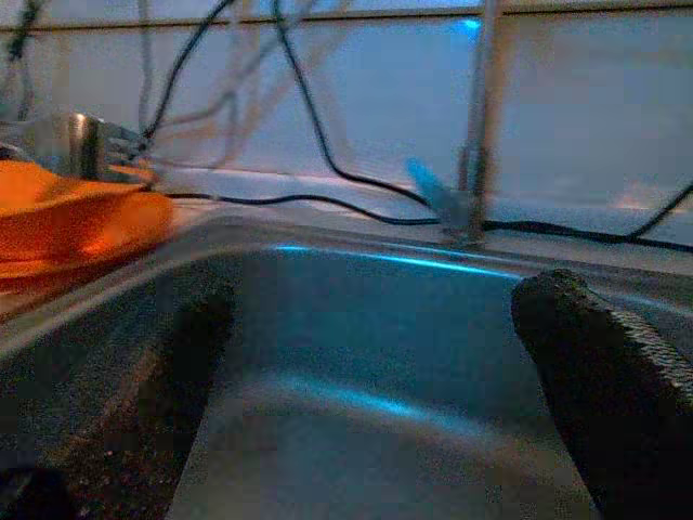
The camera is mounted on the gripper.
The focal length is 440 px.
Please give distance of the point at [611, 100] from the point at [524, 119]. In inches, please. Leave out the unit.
2.7
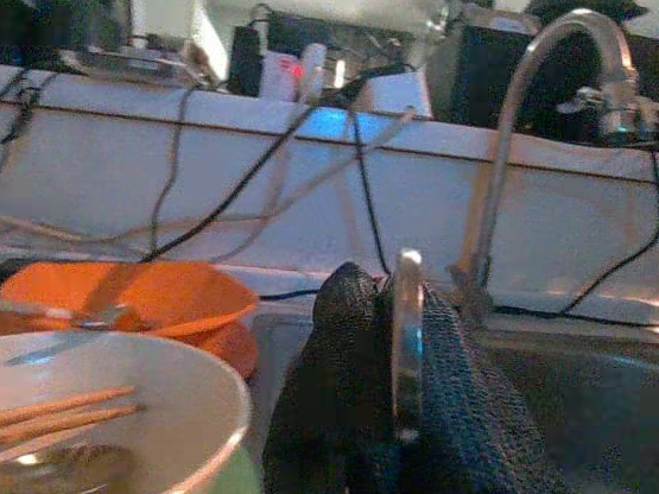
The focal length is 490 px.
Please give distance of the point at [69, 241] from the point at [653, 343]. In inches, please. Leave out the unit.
27.4
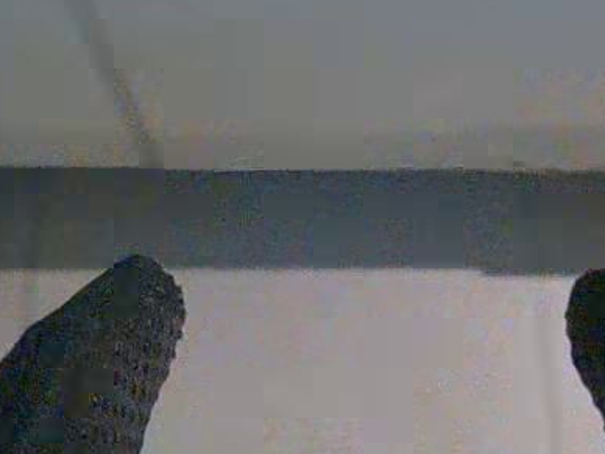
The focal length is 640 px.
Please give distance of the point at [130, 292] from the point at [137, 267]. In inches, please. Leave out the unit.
0.3
